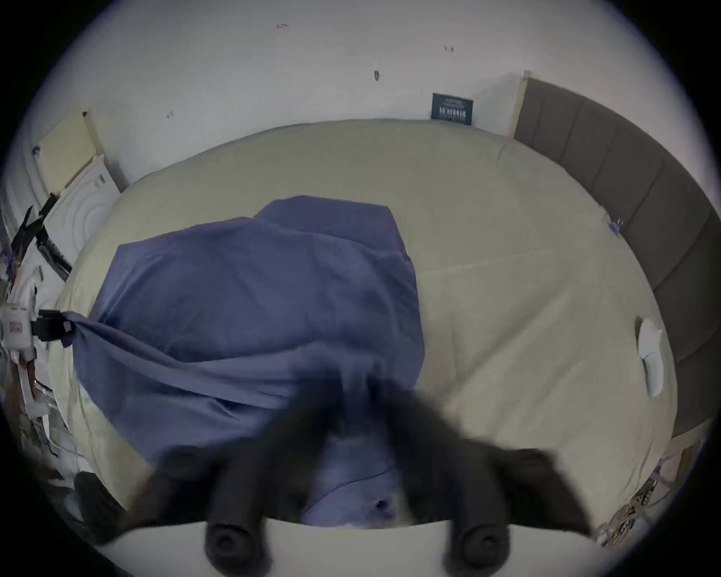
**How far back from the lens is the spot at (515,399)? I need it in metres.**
The camera sees the spot at (515,399) at a depth of 0.14 m.

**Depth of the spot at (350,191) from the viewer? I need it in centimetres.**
The spot at (350,191) lies at roughly 31 cm from the camera.

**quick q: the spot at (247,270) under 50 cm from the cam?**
yes

